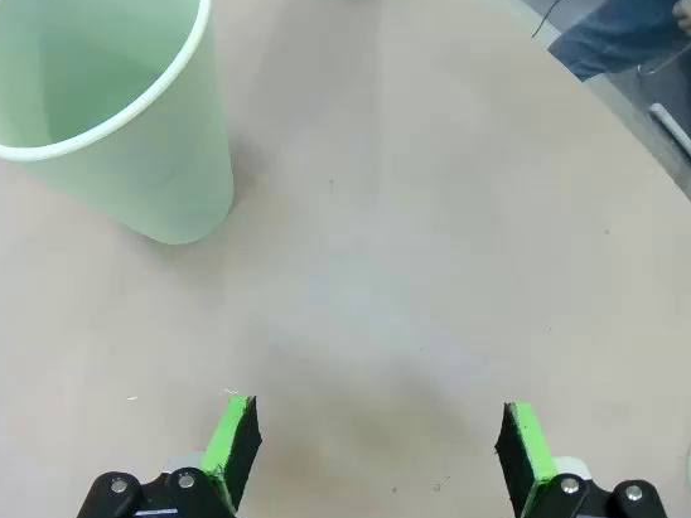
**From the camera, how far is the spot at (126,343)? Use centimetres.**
24.2

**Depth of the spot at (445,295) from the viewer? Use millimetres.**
268

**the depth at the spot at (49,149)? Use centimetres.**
9.5

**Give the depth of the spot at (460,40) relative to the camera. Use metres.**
0.302

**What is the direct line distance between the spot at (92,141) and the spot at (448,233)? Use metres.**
0.217

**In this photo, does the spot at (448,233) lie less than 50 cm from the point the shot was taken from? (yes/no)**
yes

